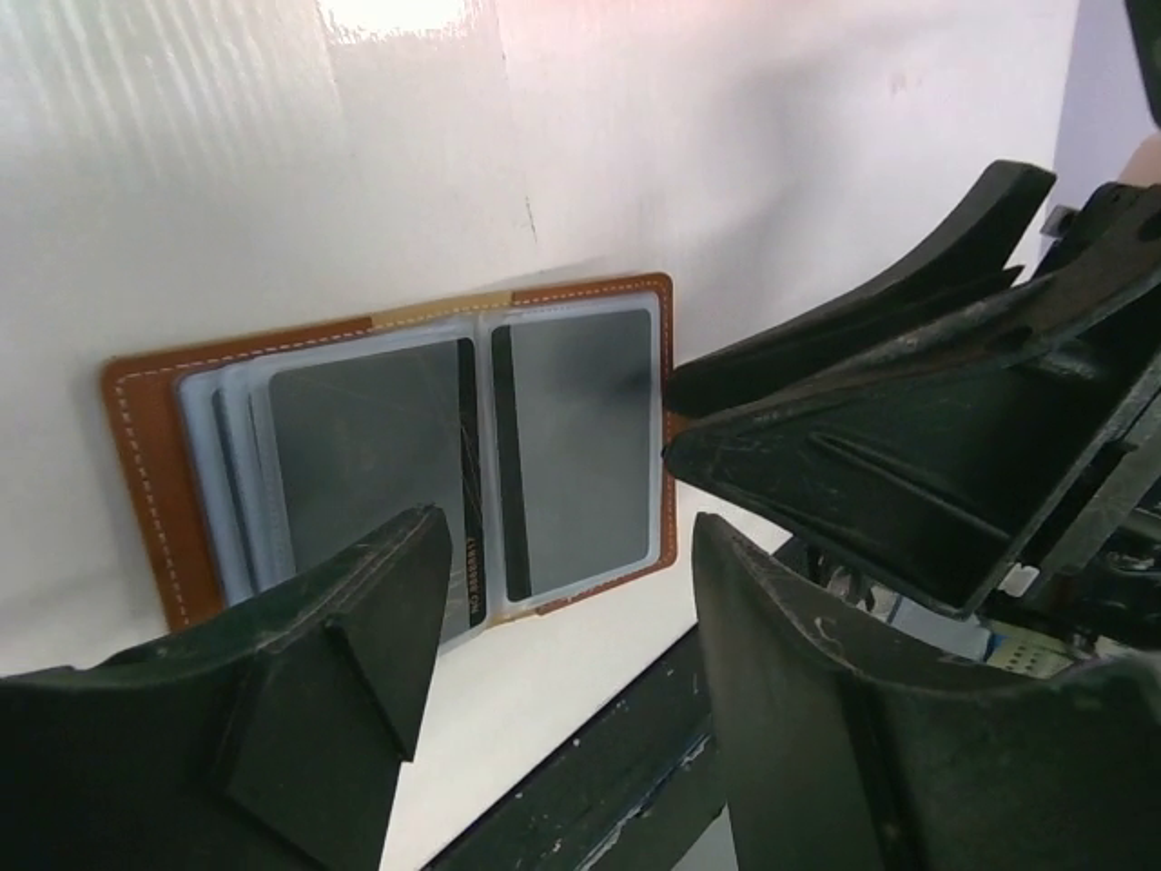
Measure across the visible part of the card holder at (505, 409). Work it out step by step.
Physical size ≈ 14.7 cm
Opposite edges: (142, 525), (665, 432)
Size in the image = √((665 − 142)² + (525 − 432)²) = 531 px
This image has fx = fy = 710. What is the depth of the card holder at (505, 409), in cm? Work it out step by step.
Distance from the camera = focal length × physical size ÷ size in the image = 710 × 14.7 ÷ 531 = 19.7 cm
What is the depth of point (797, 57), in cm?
26.9
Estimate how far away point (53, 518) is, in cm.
13.7
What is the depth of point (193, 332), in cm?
14.7
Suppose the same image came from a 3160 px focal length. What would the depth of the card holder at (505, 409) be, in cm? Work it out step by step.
Distance from the camera = focal length × physical size ÷ size in the image = 3160 × 14.7 ÷ 531 = 87.5 cm
